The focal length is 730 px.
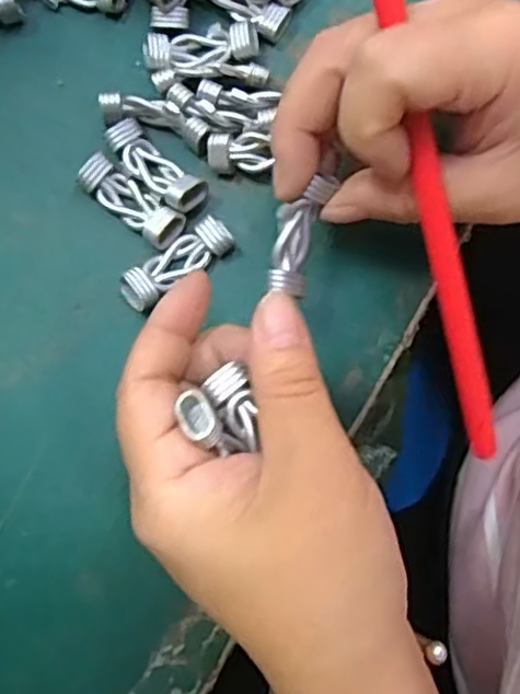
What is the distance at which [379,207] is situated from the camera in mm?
236

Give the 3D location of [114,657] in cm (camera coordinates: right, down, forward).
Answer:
(-5.1, 10.5, 25.9)

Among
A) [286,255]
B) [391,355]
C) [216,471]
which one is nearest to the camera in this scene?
[216,471]

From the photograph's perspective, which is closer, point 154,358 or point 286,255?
point 154,358

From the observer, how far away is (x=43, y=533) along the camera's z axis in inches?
10.33

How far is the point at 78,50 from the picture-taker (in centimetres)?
28.6

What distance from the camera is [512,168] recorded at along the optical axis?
0.220m

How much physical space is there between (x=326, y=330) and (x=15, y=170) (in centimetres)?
13.8

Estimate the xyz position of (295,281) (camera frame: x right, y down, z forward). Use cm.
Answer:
(1.1, -2.3, 24.7)

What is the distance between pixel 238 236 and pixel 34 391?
9.6 cm

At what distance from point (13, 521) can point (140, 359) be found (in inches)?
3.46

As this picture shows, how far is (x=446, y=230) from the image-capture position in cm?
22.8

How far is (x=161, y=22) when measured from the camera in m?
0.281

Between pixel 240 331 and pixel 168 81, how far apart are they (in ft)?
0.348

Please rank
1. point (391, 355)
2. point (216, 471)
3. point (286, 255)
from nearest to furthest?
point (216, 471) → point (286, 255) → point (391, 355)

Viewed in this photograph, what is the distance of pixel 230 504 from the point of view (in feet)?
0.659

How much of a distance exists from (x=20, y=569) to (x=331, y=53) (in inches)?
8.00

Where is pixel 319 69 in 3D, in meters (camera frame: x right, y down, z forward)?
(0.018, -0.085, 0.215)

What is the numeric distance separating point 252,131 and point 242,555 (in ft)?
0.502

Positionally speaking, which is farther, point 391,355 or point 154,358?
point 391,355

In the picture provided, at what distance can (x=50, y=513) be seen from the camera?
263 mm

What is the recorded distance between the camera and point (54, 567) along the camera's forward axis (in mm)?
262
